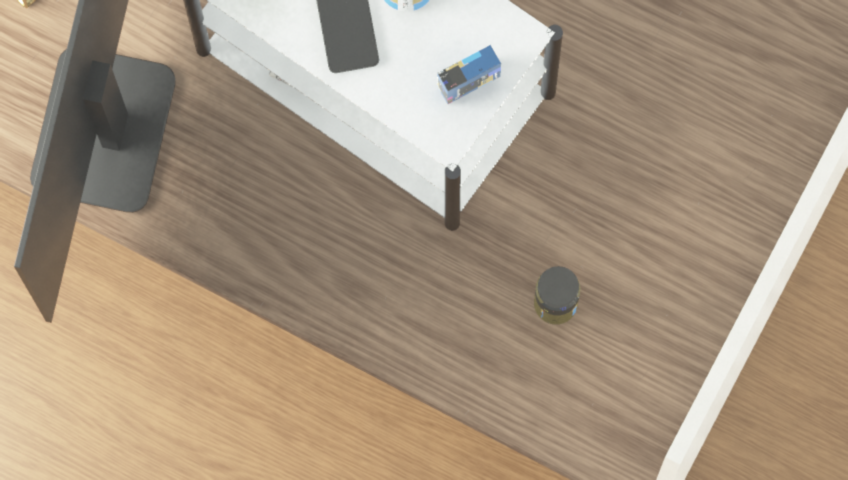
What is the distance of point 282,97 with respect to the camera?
4.986 meters

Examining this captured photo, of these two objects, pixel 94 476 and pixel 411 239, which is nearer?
pixel 411 239

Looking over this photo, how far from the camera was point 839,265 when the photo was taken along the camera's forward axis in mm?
5794

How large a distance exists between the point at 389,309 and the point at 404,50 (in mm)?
427

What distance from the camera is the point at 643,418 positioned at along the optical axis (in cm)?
489.1

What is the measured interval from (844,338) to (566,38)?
1.006 meters

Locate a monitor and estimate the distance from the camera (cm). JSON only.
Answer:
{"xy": [91, 143], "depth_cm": 487.1}

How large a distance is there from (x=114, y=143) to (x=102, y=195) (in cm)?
8.0

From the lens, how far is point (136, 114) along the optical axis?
4978mm

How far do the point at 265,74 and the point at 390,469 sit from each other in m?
0.967

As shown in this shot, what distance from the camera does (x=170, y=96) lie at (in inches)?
196.20

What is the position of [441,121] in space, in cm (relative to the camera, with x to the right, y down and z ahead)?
(2.3, -15.6, 465.8)

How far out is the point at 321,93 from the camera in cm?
482.7

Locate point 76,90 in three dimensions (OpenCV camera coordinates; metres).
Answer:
(-0.457, -0.197, 4.645)

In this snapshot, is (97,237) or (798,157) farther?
(97,237)

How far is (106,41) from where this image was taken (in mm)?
4816

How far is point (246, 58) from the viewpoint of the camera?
16.400 feet
